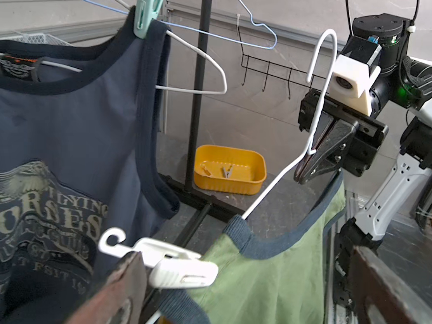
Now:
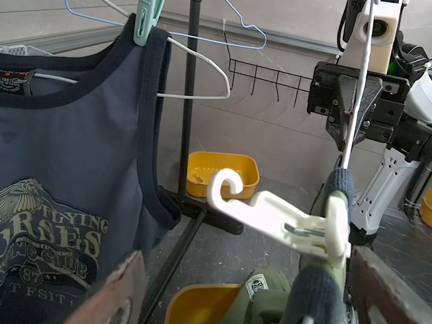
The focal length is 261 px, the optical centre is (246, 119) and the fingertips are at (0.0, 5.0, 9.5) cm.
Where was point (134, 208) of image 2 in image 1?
[132, 196]
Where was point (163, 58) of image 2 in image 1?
[162, 51]
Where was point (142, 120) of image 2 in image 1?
[140, 111]
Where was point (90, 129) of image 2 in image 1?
[92, 117]
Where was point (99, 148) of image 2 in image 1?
[101, 136]
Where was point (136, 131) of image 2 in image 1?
[134, 122]
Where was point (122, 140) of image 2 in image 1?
[122, 129]
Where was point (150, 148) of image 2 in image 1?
[148, 139]
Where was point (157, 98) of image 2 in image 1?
[155, 90]
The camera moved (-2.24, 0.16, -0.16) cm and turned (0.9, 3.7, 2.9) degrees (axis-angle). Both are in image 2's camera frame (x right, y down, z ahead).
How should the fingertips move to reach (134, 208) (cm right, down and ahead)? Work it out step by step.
Same point in image 1: (132, 196)
Lens distortion: small
Corrected for the turn = (132, 196) rotated by (-0.9, -3.7, -2.9) degrees = (115, 209)
Disparity in x = 115 - 134 = -19 px
Pixels from centre = 115 - 246 = -131 px
Depth = (focal length × move right - pixels from centre × move ahead) / disparity = (261 × (-2.24) - (-131) × (-0.16)) / (-19) = (-584.64 - 20.96) / (-19) = -605.6 / (-19) = 31.9 cm
Right of the camera ≈ -13.8 cm
Down from the camera ≈ 10.2 cm
From the fingertips = (right, down, depth) - fingertips = (-13.8, 10.2, 31.9) - (0.0, 5.0, 9.5) = (-13.8, 5.2, 22.4) cm
If I closed now, would that point be between the fingertips? no
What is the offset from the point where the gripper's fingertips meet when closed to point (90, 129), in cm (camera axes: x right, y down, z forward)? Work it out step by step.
Same point in image 1: (92, 117)
Lens distortion: small
Corrected for the turn = (92, 117) rotated by (-0.9, -3.7, -2.9) degrees = (69, 130)
Disparity in x = 69 - 90 = -21 px
Pixels from centre = 69 - 246 = -177 px
Depth = (focal length × move right - pixels from centre × move ahead) / disparity = (261 × (-2.24) - (-177) × (-0.16)) / (-21) = (-584.64 - 28.32) / (-21) = -612.96 / (-21) = 29.2 cm
Right of the camera = (x - centre x) × depth / focal length = (90 - 246) × 29.2 / 261 = -17.5 cm
Down from the camera = (y - centre y) × depth / focal length = (129 - 119) × 29.2 / 261 = 1.1 cm
From the fingertips = (right, down, depth) - fingertips = (-17.5, 1.1, 29.2) - (0.0, 5.0, 9.5) = (-17.5, -3.9, 19.7) cm
If I closed now, would that point be between the fingertips? no
